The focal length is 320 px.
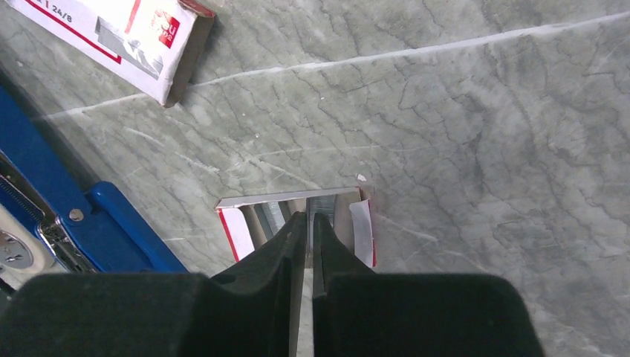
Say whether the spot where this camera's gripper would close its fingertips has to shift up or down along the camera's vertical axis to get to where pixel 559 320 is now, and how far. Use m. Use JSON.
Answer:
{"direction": "down", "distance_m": 0.054}

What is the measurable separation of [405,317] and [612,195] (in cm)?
14.5

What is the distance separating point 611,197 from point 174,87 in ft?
0.585

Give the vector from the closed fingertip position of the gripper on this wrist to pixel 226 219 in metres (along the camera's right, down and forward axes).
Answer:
(-0.038, 0.001, 0.001)

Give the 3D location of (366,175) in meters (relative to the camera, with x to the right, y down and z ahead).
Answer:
(0.020, -0.001, 0.139)

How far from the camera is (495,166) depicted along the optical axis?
129 mm

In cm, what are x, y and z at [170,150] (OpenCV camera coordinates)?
(-6.9, -1.2, 14.8)

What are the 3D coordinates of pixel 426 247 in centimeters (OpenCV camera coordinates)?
(5.0, 3.3, 15.2)

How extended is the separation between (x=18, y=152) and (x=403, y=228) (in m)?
0.170

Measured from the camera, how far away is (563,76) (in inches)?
4.34

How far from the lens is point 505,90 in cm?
11.5

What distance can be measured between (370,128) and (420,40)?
0.119ft

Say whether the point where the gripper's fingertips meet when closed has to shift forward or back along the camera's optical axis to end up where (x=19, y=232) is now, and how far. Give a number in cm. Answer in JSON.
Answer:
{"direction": "forward", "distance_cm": 3.1}

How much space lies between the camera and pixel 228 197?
0.155m

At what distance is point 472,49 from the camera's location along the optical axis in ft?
0.363

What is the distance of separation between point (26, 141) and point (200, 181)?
0.242ft

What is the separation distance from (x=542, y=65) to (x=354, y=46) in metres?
0.065

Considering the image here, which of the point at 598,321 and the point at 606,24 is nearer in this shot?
the point at 606,24

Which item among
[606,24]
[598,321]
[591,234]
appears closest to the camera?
[606,24]

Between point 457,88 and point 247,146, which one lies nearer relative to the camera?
point 457,88

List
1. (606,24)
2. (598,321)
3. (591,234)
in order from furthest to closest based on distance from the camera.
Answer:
1. (598,321)
2. (591,234)
3. (606,24)

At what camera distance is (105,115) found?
0.145 m

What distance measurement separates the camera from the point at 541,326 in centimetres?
16.4

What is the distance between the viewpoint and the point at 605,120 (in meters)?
0.115

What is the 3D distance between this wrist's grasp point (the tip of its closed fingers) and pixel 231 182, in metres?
0.040

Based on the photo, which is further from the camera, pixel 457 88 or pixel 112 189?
pixel 112 189

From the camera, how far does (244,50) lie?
0.122 meters
